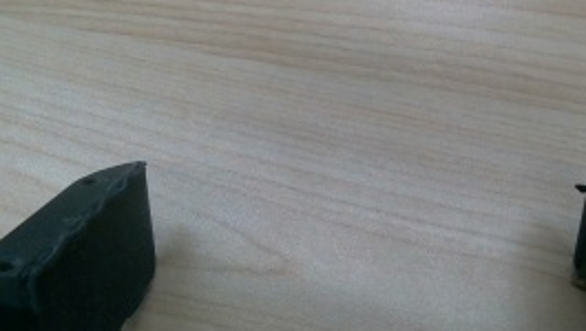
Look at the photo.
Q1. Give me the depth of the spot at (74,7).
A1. Around 14.0 centimetres

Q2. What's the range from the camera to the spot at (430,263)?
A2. Around 10.1 centimetres

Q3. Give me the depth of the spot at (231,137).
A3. Around 11.7 centimetres

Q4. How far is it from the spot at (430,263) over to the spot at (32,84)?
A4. Around 10.9 centimetres

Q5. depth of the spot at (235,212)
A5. Around 10.9 centimetres

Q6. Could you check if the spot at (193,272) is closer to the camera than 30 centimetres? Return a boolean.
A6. True

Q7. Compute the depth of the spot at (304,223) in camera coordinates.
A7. Around 10.6 centimetres

